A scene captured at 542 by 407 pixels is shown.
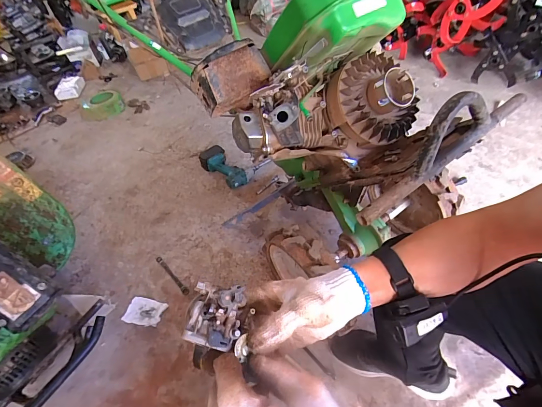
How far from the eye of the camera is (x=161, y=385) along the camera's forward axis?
2.683 feet

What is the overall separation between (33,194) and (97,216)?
45.0 cm

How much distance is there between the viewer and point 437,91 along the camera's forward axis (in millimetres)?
1651

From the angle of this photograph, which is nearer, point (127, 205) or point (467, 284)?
point (467, 284)

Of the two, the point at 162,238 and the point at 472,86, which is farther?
the point at 472,86

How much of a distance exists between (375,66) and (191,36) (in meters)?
0.757

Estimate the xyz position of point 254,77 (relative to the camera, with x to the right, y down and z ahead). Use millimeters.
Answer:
(-31, -244, 590)

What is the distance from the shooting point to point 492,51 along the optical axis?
1442mm

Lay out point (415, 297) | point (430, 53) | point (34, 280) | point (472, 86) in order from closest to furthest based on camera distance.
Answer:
point (415, 297), point (34, 280), point (472, 86), point (430, 53)

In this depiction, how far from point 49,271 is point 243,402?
62.1 centimetres

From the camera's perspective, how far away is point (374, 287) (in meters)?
0.363

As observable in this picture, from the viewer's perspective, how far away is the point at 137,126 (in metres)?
1.936

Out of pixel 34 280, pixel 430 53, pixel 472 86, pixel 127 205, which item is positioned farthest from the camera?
pixel 430 53

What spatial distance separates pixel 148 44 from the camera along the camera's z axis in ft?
3.433

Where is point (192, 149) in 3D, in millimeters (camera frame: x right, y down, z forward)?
(-437, -303, 1690)

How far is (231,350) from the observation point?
0.291 meters

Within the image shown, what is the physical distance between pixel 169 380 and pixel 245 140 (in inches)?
27.16

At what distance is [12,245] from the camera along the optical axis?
34.14 inches

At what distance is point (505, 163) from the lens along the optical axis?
1218mm

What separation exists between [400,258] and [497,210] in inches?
5.27

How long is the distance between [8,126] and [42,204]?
164.9 centimetres

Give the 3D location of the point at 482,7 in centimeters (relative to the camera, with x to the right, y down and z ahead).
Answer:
(94.5, -87.1, 135.4)

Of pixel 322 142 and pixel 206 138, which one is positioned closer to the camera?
pixel 322 142
